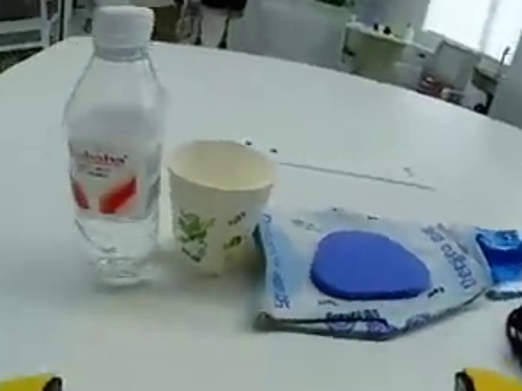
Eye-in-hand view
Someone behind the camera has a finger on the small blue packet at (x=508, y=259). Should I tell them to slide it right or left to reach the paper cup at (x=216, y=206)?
left

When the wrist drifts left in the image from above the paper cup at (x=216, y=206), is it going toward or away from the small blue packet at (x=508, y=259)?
away from

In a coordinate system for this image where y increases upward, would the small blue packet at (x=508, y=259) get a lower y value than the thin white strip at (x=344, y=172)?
yes

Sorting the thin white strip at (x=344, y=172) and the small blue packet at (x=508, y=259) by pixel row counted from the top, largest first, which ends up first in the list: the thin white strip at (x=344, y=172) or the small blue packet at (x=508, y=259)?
the small blue packet

